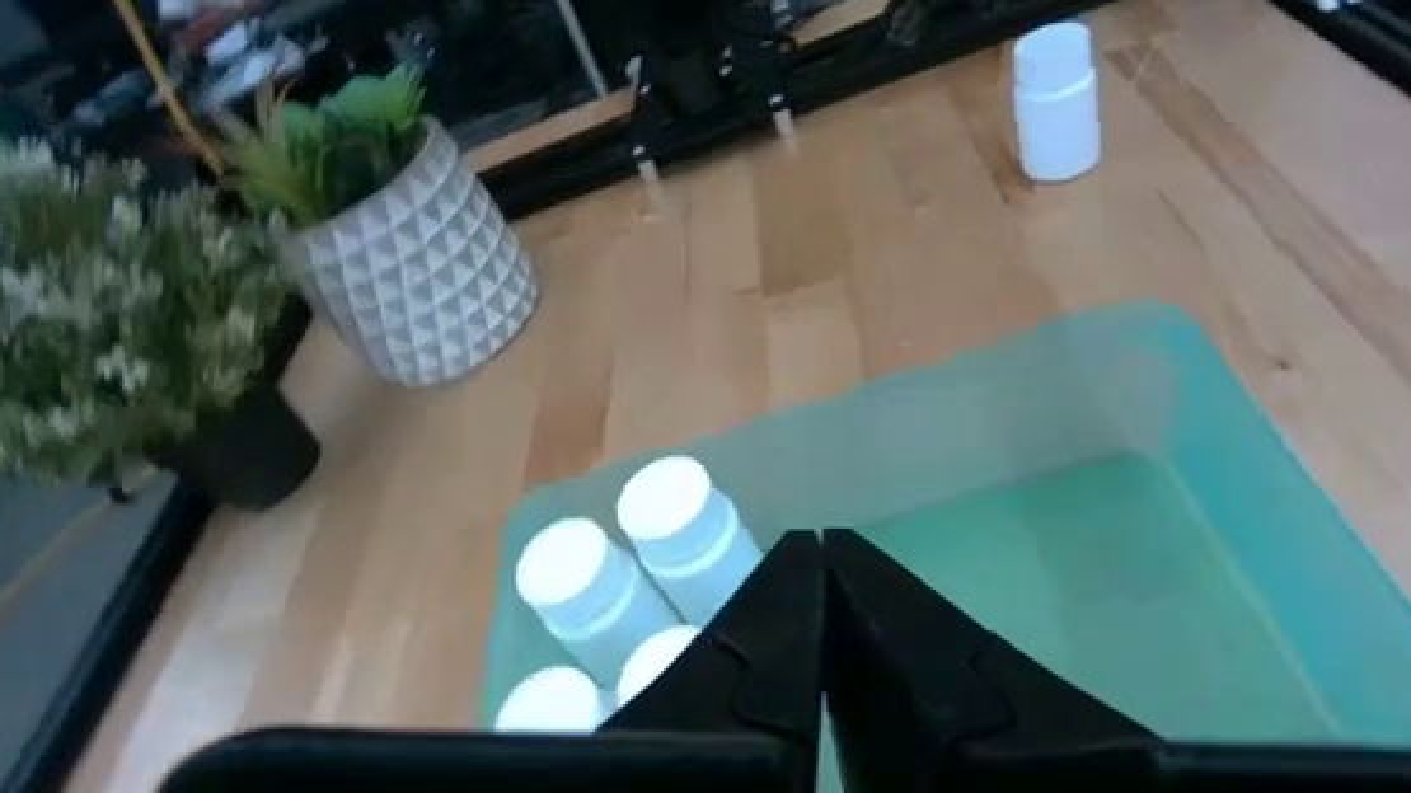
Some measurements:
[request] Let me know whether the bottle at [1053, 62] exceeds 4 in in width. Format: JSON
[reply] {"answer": false}
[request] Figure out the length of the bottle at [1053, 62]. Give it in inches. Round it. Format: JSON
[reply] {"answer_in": 3}
